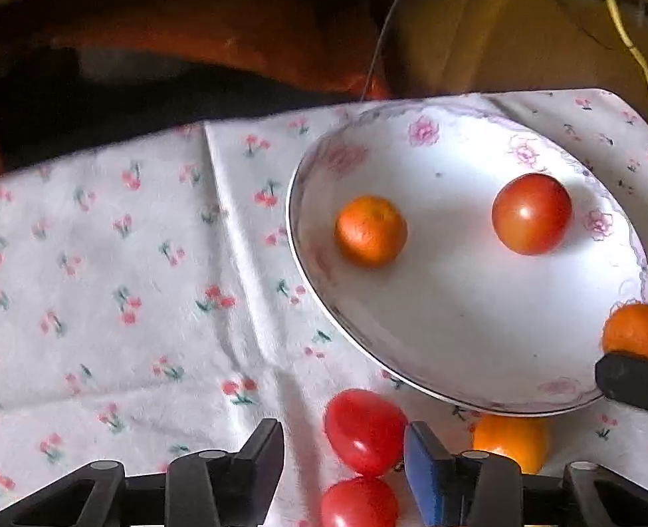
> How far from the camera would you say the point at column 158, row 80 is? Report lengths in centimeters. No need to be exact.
34 cm
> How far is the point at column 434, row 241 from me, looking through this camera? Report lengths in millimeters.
242 mm
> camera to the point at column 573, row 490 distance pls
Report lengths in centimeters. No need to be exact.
8 cm
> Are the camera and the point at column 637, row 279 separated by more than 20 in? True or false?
false
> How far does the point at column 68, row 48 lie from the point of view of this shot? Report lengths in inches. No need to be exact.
12 in
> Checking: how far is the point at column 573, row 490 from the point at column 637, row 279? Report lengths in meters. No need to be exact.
0.18 m
